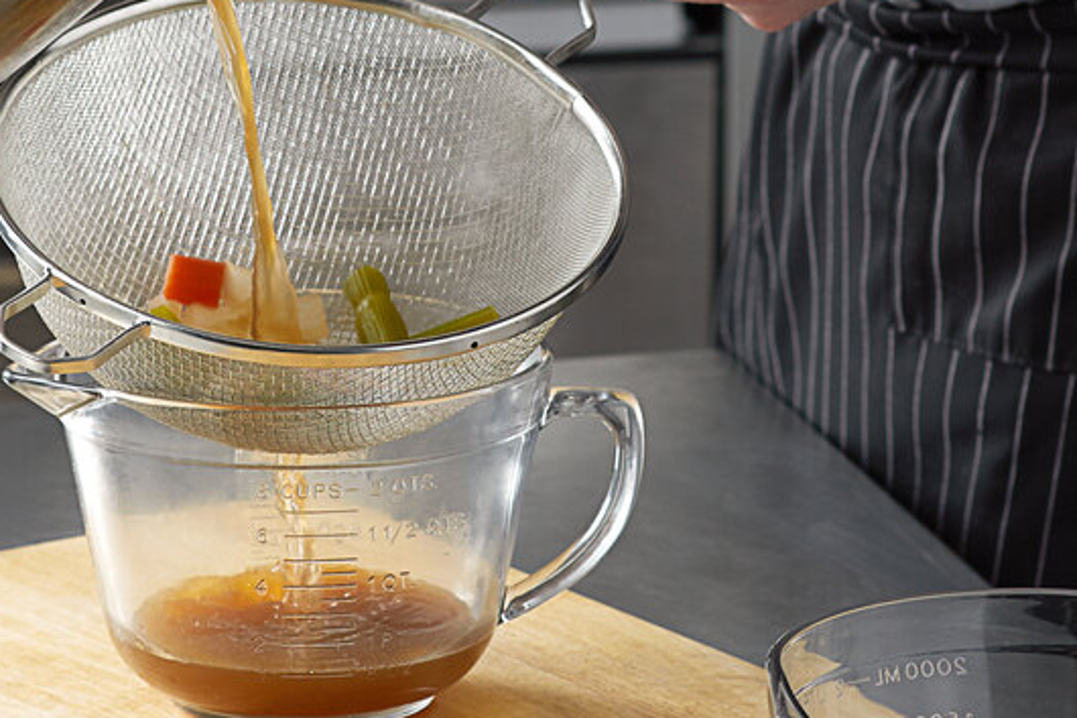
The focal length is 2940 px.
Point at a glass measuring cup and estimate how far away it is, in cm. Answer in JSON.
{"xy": [324, 542], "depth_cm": 111.4}
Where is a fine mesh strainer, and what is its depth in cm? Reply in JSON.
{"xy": [340, 186], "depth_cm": 134.1}
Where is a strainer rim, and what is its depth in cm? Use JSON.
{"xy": [320, 350], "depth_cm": 107.0}
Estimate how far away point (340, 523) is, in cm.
111.4
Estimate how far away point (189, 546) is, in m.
1.11
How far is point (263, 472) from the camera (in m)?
1.10
